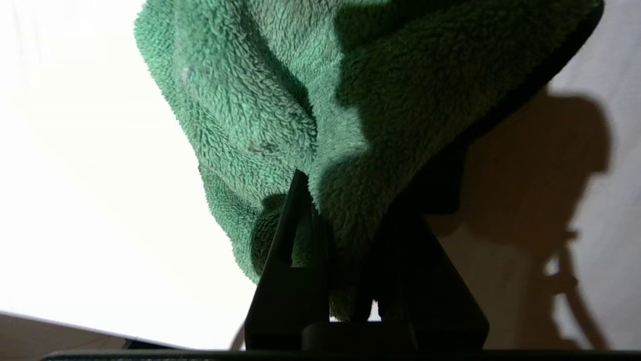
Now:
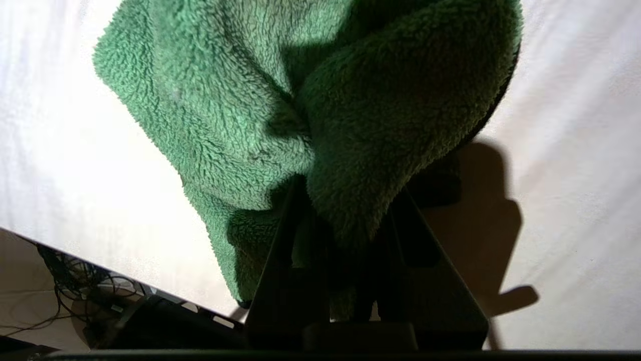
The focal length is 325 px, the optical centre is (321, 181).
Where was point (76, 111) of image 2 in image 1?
out of view
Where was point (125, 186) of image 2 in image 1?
[19, 229]
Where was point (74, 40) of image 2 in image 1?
out of view
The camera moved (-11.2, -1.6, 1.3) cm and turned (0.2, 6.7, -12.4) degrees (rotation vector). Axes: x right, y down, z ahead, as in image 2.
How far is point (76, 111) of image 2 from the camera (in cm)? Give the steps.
Match in image 1: out of view, so can't triangulate
Depth ≈ 15.2 cm
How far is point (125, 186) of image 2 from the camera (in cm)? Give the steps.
Match in image 1: (19, 229)
Lens distortion: small
With the camera's turn undone = (19, 229) rotated by (-0.2, -6.7, 12.4) degrees = (-65, 157)
Shift in x = -65 - 125 = -190 px
Pixels from centre = -65 - 321 = -386 px
Depth = (focal length * move right - pixels from centre * move ahead) / shift = (325 * (-11.2) - (-386) * 1.3) / (-190) = (-3640 - (-501.8)) / (-190) = -3138.2 / (-190) = 16.5 cm
